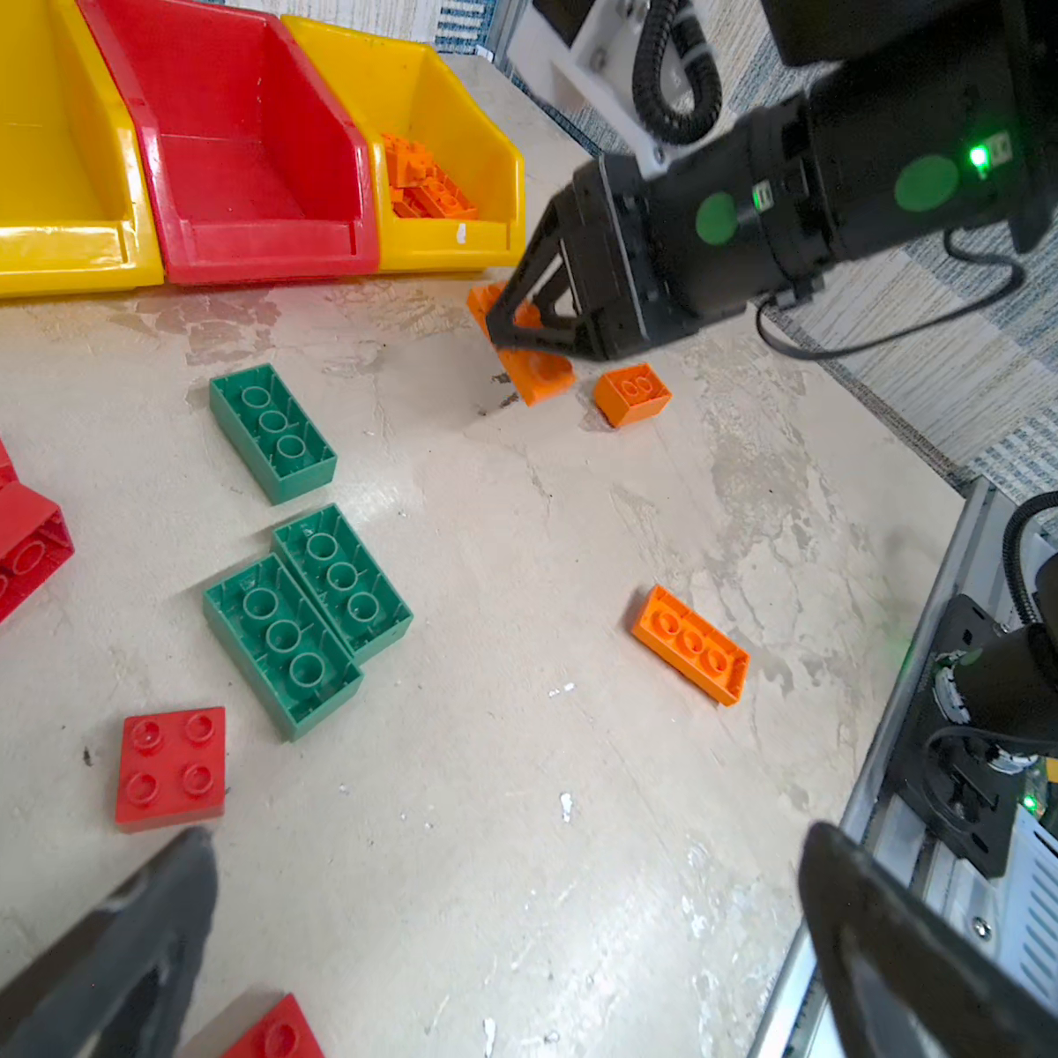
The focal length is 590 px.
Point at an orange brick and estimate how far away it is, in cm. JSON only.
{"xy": [672, 629], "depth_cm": 32.7}
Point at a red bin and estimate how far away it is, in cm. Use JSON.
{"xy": [254, 148], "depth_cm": 44.0}
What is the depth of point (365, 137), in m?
0.35
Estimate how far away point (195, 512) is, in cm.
27.3
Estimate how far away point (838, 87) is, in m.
0.18
